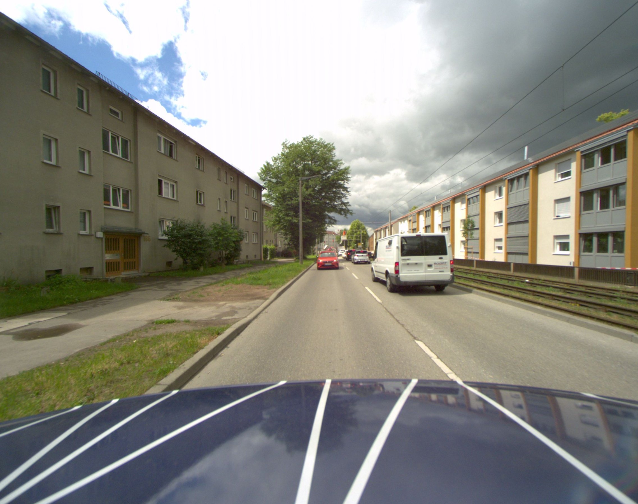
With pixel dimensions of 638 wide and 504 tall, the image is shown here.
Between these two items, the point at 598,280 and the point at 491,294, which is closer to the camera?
the point at 491,294

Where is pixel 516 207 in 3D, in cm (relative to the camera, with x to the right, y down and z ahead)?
(1719, -388, 2144)

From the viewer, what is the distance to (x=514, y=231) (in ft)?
71.6

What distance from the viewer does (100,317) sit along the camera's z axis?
6608 mm

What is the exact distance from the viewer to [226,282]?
41.9 ft

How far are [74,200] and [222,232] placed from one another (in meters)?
7.85

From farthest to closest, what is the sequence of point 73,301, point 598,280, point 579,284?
point 579,284
point 598,280
point 73,301

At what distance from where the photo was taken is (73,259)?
10.9 m

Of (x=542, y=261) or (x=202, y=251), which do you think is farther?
(x=542, y=261)

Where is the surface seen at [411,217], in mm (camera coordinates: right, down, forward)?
(18492, -6885, 49980)

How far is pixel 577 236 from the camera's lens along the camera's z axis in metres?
15.9

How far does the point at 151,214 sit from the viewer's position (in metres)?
15.0

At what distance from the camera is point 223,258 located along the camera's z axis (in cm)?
2118

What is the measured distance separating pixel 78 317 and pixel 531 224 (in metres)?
26.8

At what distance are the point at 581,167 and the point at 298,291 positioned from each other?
1970cm

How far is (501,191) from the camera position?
24875 mm

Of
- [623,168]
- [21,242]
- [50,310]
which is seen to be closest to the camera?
[50,310]

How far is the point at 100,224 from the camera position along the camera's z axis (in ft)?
39.4

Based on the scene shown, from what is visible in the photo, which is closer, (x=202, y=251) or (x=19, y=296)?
(x=19, y=296)

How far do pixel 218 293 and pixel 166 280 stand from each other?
5818 millimetres

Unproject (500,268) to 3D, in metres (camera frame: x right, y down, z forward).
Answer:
(11.83, 1.06, 16.13)

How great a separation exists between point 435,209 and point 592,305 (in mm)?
34469

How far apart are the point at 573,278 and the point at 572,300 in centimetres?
421
